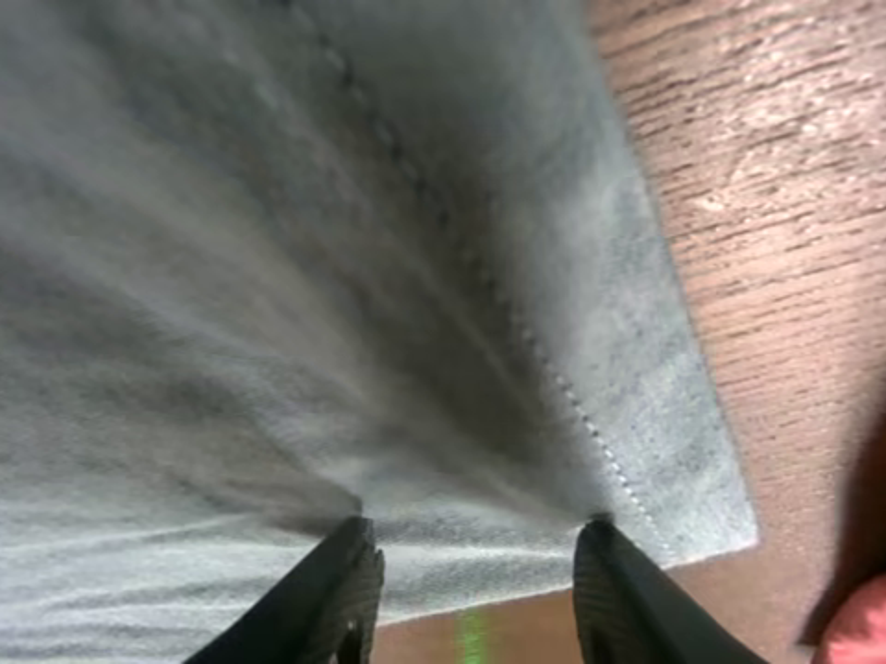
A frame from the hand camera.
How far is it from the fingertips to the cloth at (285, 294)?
The fingertips are 5.3 centimeters from the cloth at (285, 294).
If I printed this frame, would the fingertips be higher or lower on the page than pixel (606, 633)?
The fingertips are higher in the frame.
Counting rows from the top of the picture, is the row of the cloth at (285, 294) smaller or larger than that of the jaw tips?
The row number is smaller for the cloth at (285, 294).
